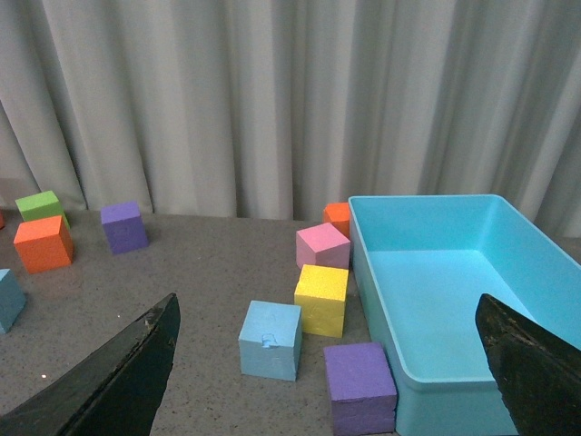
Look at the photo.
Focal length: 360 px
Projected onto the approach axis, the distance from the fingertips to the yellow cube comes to twenty-six centimetres.
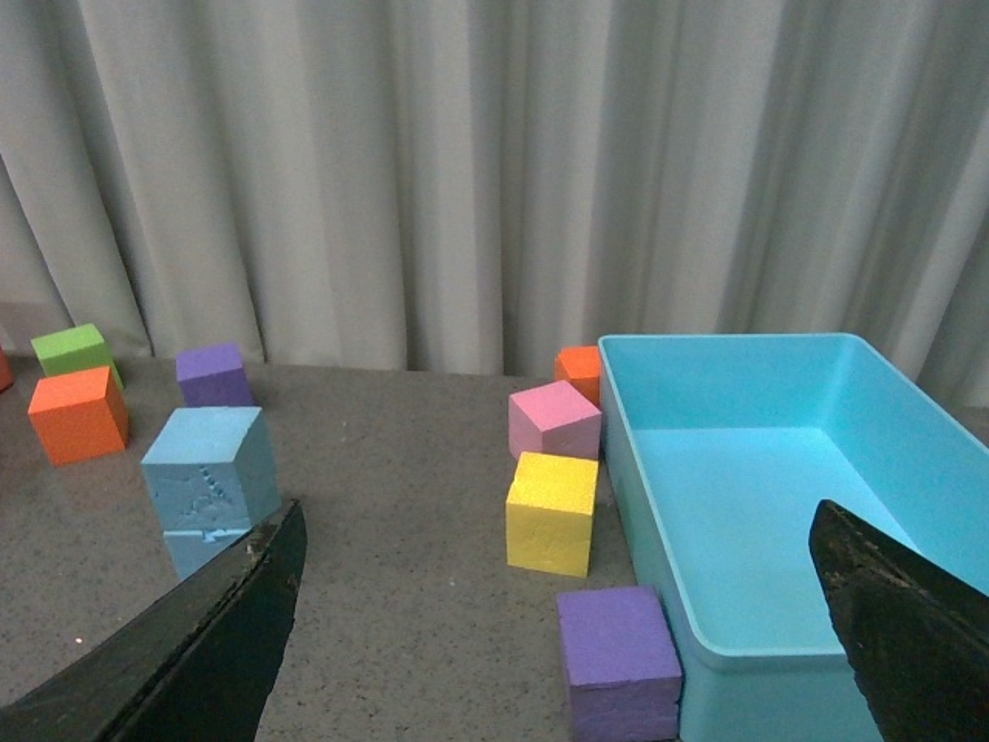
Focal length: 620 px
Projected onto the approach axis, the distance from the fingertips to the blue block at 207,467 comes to twenty-two centimetres.
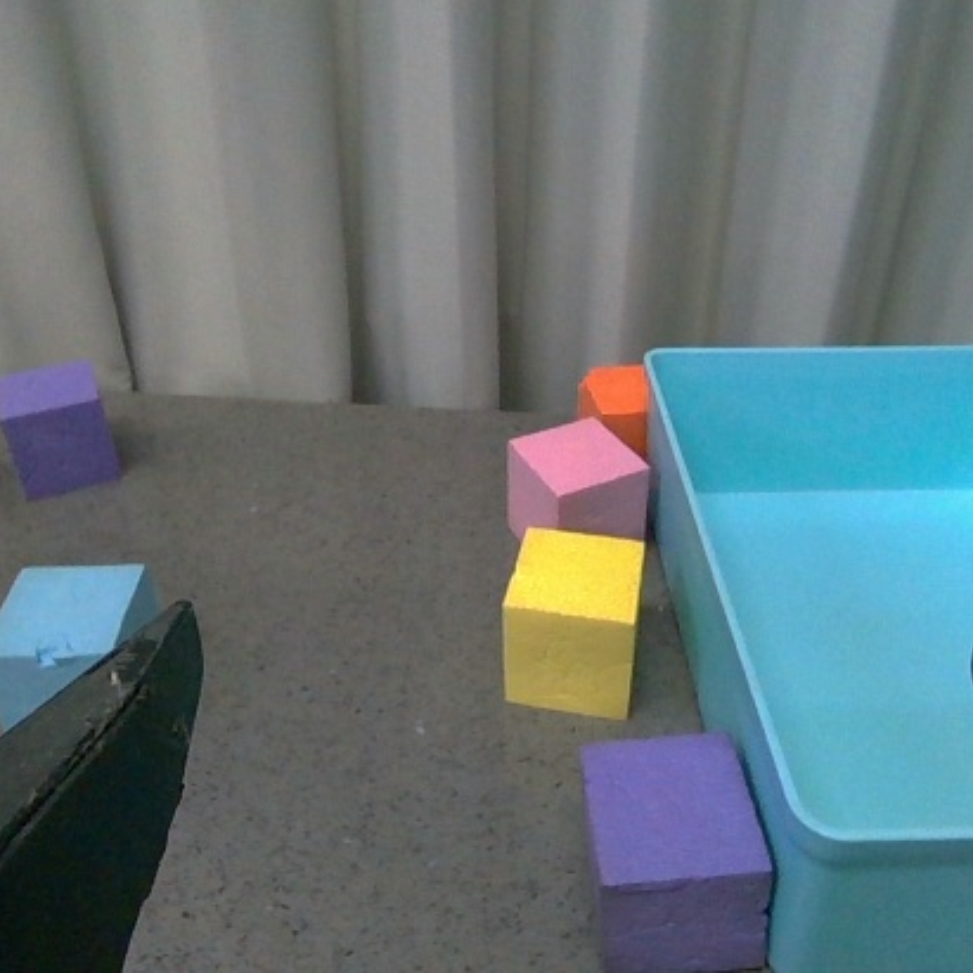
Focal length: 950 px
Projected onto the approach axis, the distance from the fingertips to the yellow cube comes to twenty-five centimetres.
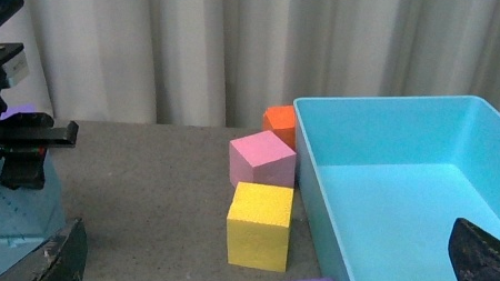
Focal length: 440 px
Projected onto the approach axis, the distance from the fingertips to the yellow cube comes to twenty-six centimetres.
